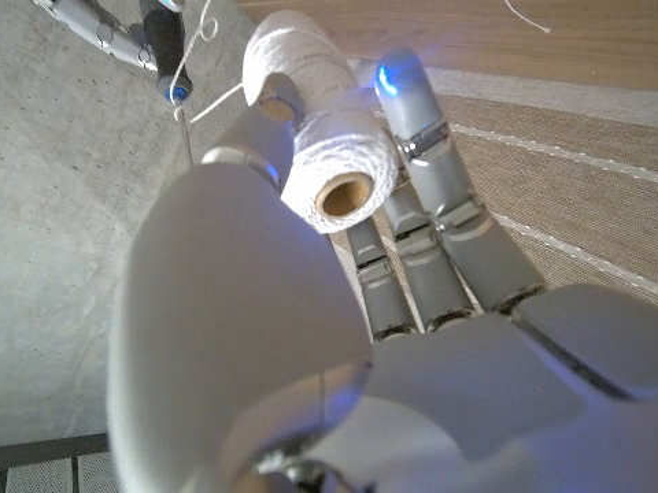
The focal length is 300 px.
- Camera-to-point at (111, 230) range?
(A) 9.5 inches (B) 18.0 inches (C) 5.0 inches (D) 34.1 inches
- D
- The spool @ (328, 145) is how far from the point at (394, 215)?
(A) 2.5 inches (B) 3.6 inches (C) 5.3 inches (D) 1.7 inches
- D
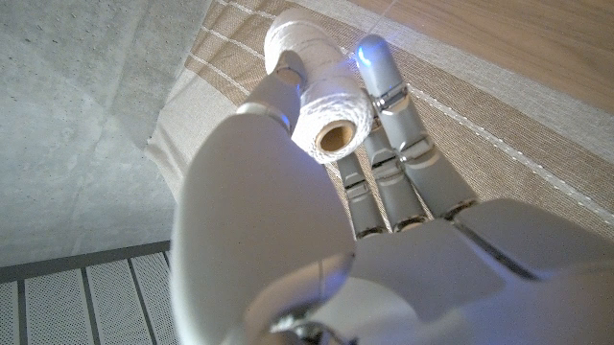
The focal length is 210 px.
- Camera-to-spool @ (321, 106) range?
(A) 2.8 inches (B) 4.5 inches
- B
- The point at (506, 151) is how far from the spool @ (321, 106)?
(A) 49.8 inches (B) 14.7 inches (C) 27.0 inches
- B
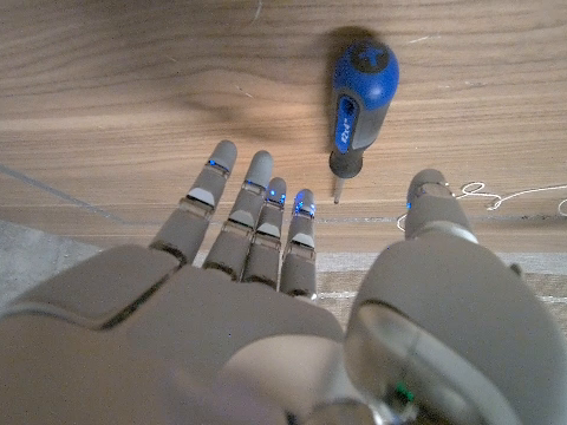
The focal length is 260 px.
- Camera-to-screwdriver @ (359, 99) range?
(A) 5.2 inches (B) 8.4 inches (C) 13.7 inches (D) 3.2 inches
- A
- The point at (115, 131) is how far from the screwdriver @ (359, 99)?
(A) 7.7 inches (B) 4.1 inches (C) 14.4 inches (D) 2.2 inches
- A
